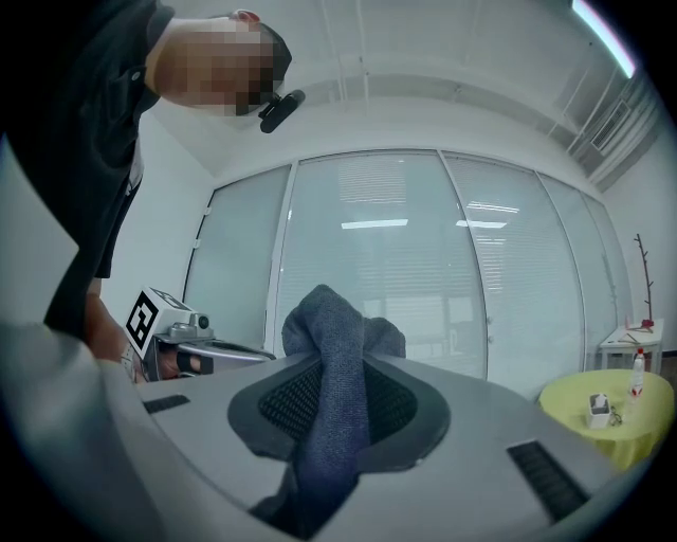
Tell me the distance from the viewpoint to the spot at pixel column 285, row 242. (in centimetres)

Approximately 92.6 centimetres.

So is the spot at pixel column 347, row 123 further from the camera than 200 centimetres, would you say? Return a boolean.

False

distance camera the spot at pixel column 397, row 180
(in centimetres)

Approximately 89.7 centimetres.

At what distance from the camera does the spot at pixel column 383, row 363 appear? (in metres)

Approximately 0.084 metres.

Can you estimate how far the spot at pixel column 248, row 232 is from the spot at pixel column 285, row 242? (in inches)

Approximately 13.4 inches.

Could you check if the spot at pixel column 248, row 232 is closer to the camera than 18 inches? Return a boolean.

False

